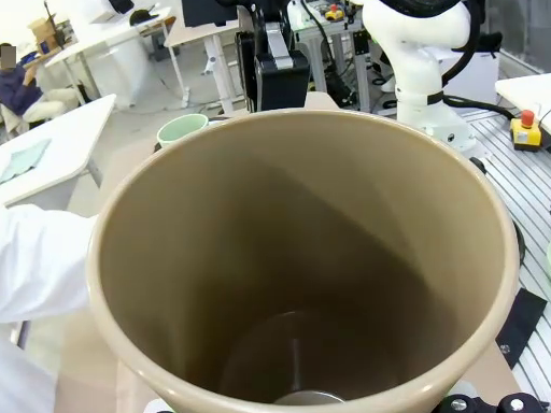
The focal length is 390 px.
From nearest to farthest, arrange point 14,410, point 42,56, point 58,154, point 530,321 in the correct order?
point 14,410, point 530,321, point 58,154, point 42,56

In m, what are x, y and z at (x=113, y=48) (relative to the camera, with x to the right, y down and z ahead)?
(-1.613, -1.579, 3.453)

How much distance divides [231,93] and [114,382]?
2.22 meters

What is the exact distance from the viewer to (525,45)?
2.95 meters

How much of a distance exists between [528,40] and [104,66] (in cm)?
420.0

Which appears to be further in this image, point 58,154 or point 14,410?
point 58,154

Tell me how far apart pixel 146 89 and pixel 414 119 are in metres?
3.92

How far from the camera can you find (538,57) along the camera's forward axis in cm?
285.1

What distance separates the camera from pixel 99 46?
340.5cm

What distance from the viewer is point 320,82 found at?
2.38 m

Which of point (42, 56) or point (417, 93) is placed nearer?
point (417, 93)

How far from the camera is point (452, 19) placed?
0.71 m

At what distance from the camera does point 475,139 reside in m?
0.92

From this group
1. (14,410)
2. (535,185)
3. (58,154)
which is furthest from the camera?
(58,154)

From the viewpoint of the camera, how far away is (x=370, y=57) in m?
2.89

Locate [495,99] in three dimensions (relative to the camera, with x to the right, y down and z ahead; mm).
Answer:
(1483, -742, 2292)

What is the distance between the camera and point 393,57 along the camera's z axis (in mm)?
820

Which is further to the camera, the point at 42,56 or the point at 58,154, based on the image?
the point at 42,56

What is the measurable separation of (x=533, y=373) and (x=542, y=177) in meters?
0.52

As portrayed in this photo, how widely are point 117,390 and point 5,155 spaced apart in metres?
1.29

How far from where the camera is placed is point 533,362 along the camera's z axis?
19.18 inches

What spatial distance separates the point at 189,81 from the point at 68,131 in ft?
9.53

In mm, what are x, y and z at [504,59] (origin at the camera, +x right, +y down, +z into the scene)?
(2218, -1466, 3181)
